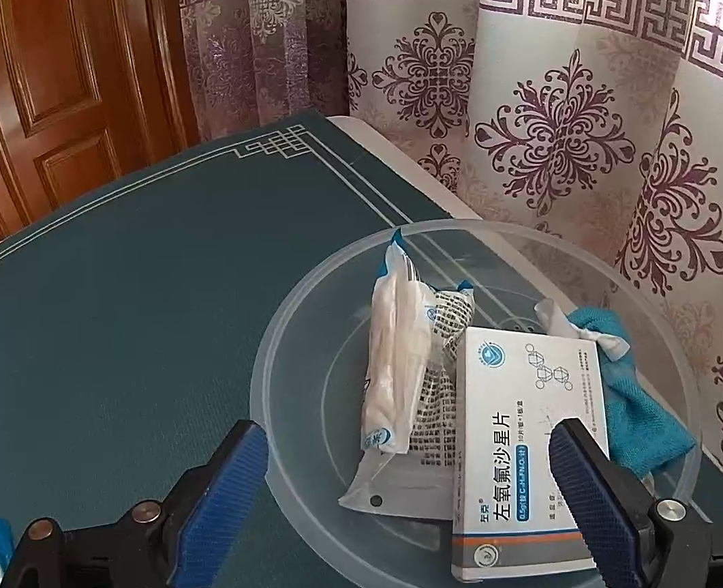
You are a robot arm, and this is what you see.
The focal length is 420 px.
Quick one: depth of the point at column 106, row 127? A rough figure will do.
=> About 75 cm
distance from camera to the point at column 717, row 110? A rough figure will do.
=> About 14 cm
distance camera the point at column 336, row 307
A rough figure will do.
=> About 24 cm
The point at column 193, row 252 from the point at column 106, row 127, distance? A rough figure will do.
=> About 70 cm
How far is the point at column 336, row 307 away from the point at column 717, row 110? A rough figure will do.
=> About 24 cm
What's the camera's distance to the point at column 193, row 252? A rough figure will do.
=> About 31 cm
